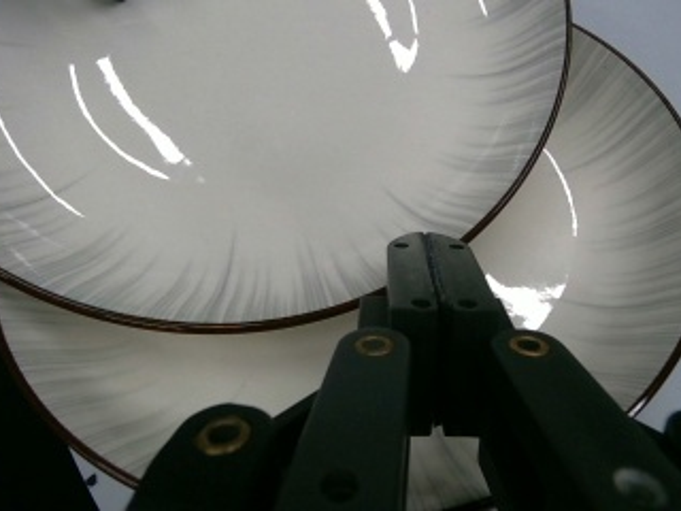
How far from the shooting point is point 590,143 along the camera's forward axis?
0.143m

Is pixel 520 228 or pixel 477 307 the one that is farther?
pixel 520 228

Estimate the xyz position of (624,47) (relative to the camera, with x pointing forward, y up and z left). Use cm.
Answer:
(20.5, 9.8, -13.4)

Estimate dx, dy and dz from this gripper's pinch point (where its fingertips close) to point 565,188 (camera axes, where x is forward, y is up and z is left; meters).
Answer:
(0.038, 0.029, -0.056)

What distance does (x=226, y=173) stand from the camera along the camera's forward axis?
0.174 metres

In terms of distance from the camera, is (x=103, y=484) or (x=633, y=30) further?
(x=633, y=30)

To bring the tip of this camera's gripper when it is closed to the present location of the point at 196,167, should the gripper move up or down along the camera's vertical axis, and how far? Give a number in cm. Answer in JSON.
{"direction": "up", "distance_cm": 3.9}

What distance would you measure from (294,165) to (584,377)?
13.2cm

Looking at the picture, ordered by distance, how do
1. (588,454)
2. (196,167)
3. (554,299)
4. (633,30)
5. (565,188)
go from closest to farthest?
(588,454) → (554,299) → (565,188) → (196,167) → (633,30)

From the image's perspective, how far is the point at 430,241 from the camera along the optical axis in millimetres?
102

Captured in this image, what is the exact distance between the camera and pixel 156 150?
0.576ft

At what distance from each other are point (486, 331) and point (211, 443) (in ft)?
0.143

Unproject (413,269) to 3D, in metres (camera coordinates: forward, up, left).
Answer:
(0.091, -0.003, -0.015)

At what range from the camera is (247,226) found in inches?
6.51

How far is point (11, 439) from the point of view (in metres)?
0.128

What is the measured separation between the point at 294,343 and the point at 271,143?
8.0 centimetres

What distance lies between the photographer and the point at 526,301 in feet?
0.409

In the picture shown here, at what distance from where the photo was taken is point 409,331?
0.076m

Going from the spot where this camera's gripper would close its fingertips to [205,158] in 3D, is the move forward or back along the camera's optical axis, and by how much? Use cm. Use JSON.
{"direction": "forward", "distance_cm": 6.5}

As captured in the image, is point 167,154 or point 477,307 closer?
point 477,307

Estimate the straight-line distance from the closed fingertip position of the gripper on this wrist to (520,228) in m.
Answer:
0.048

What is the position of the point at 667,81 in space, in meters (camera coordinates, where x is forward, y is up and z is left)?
(0.191, 0.077, -0.145)

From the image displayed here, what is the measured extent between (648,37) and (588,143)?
0.118 meters

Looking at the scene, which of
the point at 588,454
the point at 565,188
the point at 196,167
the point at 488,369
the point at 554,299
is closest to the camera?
the point at 588,454

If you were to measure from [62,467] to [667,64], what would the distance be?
0.271 metres

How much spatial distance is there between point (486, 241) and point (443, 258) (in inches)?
1.96

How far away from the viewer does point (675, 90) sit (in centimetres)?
18.8
